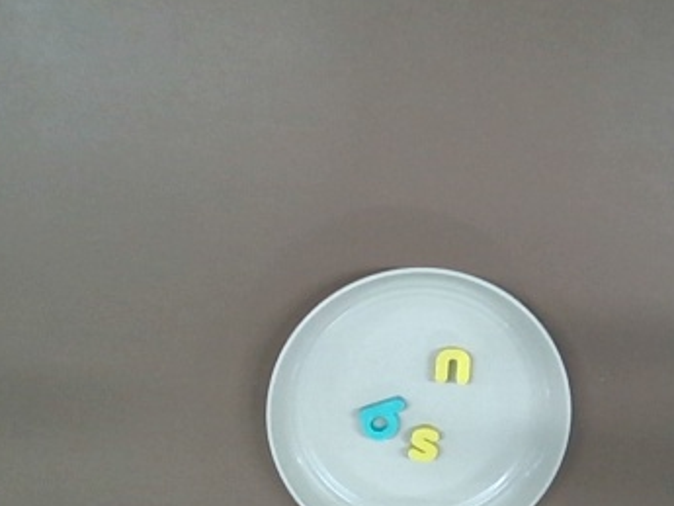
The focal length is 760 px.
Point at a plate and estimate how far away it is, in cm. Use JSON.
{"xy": [419, 399], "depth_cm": 51.0}
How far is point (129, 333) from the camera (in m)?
0.49
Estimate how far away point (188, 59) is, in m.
0.46
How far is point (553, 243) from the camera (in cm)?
49.9
